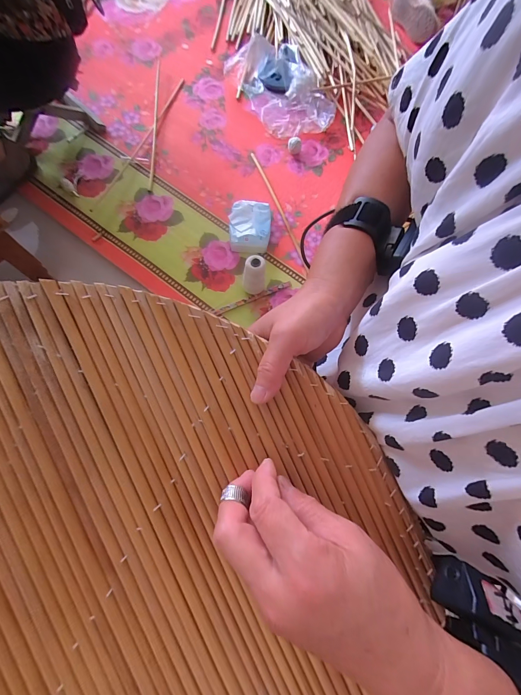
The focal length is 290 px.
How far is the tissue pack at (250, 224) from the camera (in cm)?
81.7
